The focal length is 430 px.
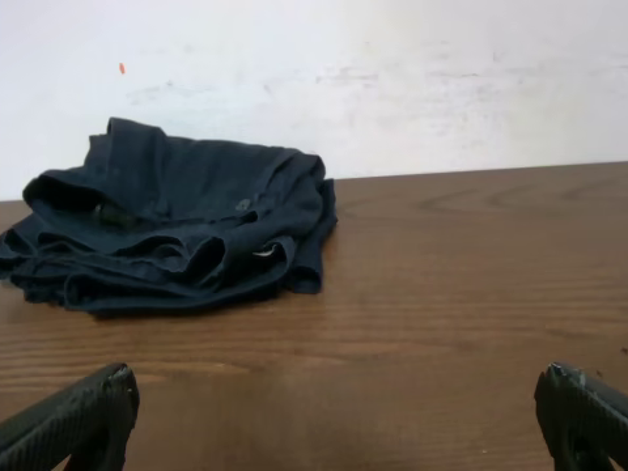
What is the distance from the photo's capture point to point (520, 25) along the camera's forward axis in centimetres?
52.9

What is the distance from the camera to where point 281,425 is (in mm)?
281

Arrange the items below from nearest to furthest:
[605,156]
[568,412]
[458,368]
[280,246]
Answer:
[568,412], [458,368], [280,246], [605,156]

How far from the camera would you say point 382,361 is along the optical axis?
1.054 feet

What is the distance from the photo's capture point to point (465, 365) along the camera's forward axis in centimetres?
31.3

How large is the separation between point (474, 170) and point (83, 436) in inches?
24.83

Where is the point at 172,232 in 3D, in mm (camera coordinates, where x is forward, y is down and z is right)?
(356, -3, -116)

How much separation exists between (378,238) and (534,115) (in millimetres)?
321

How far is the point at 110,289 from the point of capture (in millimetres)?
361

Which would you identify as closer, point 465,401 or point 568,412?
point 568,412

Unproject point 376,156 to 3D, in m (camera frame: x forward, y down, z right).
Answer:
(0.608, -0.114, 0.090)

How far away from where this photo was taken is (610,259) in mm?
416

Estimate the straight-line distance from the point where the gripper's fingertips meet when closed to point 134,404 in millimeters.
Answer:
45

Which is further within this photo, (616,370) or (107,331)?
(107,331)

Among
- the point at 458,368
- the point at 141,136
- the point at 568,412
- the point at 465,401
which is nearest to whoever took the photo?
the point at 568,412

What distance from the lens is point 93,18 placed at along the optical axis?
0.510 meters

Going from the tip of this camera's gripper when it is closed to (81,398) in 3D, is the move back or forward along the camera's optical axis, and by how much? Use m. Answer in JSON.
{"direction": "back", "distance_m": 0.017}

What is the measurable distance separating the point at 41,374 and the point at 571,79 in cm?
68.9

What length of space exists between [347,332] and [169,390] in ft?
0.462

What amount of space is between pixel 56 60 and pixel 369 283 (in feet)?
1.522

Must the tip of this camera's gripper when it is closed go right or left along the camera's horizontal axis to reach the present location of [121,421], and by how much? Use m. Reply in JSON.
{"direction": "left", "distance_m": 0.045}

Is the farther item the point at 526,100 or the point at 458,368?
the point at 526,100

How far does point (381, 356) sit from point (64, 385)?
237 mm

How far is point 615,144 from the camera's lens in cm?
61.7

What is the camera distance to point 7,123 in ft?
1.855

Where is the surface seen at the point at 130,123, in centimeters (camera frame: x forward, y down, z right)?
(50.2, -12.9, -21.1)

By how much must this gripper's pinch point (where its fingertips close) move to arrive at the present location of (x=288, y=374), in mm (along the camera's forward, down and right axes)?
(223, 70, -23)
